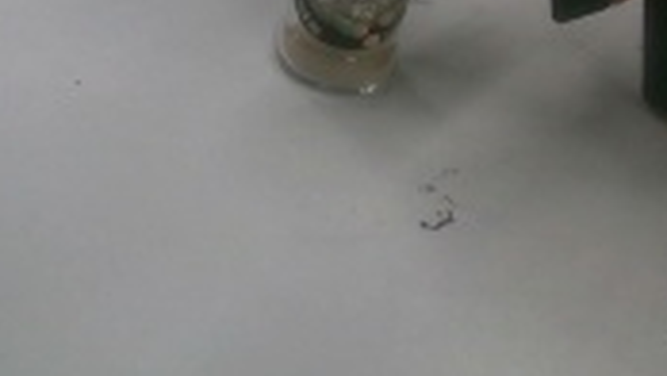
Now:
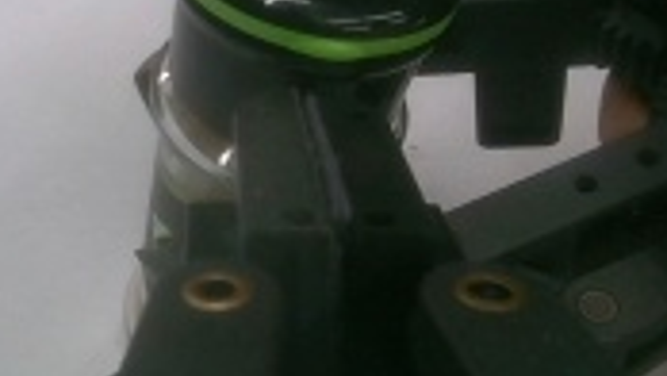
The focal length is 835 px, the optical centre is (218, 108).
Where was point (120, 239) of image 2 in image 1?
[268, 20]
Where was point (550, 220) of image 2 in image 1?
out of view
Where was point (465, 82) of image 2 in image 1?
out of view
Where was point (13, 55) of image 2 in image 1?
out of view
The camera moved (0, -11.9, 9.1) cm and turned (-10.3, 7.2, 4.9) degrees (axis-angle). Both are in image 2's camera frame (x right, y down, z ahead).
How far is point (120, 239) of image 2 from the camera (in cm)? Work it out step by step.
In image 1: (268, 20)
Lens distortion: small
With the camera's turn undone = (268, 20) rotated by (10.3, -7.2, -4.9) degrees = (148, -136)
Disparity in y = -136 - 239 = -375 px
Pixels from centre = -136 - 108 = -244 px
Depth = (focal length · move down - pixels from centre · move ahead) / disparity = (835 · (-11.9) - (-244) · 9.1) / (-375) = (-9936.5 - (-2220.4)) / (-375) = -7716.1 / (-375) = 20.6 cm
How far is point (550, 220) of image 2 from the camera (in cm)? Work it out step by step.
In image 1: out of view, so can't triangulate
Depth ≈ 11.9 cm
